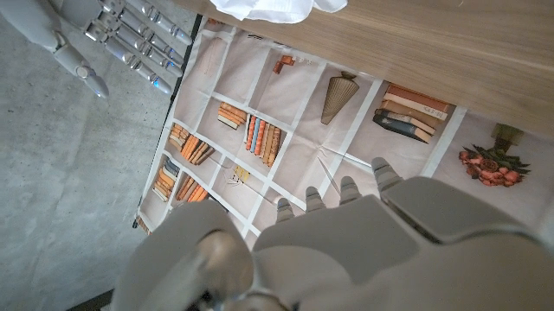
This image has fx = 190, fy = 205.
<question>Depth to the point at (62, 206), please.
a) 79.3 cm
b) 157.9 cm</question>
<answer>a</answer>
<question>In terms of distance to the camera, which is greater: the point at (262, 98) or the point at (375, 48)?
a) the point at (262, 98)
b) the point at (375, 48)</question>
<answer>a</answer>
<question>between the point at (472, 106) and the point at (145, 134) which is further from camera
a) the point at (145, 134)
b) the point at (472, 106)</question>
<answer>a</answer>
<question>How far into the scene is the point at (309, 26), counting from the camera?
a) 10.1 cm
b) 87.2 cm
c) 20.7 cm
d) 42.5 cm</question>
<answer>d</answer>
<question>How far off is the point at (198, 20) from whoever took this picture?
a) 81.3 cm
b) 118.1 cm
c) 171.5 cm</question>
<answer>a</answer>
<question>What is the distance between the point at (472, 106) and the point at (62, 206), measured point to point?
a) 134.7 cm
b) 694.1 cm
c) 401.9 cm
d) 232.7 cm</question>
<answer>a</answer>
